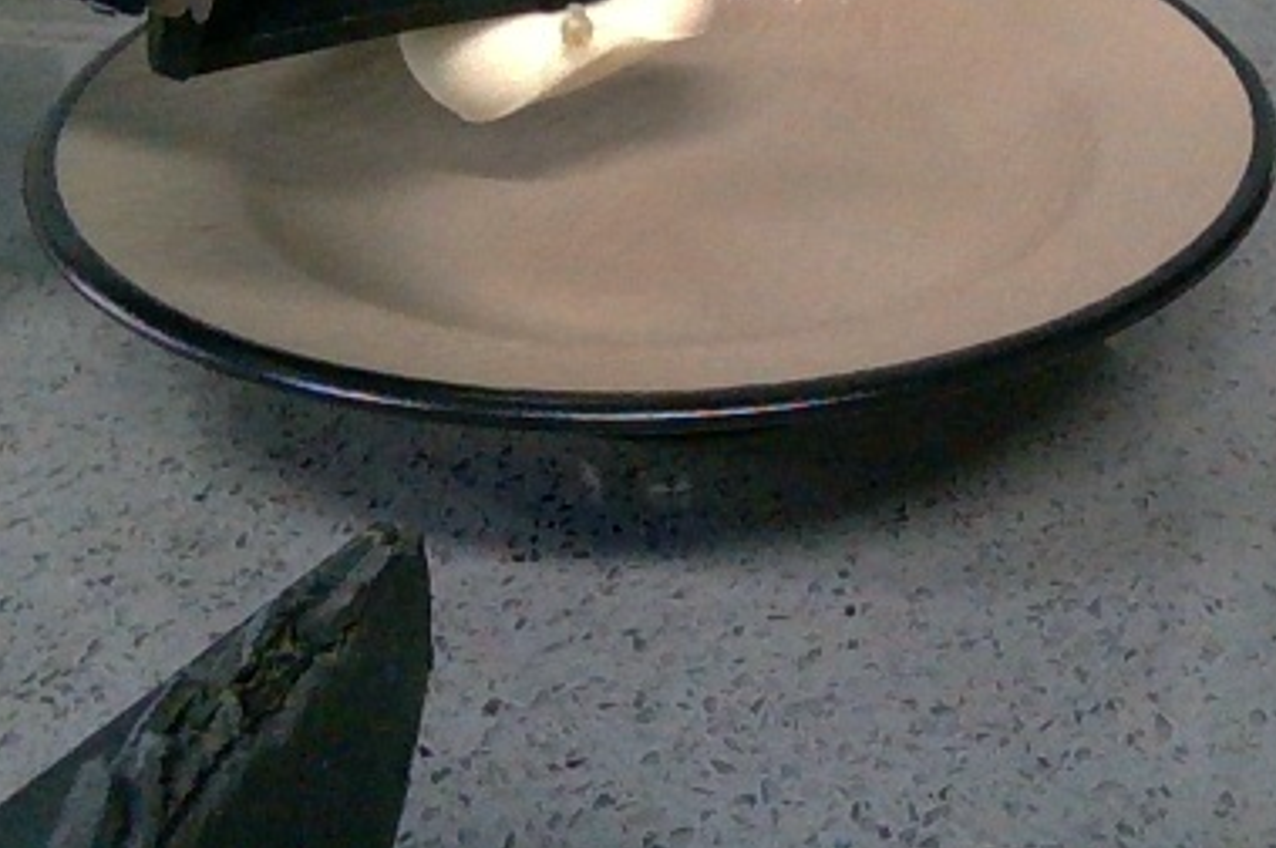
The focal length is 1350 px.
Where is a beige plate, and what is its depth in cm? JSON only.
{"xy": [944, 149], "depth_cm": 29.2}
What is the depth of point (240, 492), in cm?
22.1
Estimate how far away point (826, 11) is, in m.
0.329
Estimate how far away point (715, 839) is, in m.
0.166
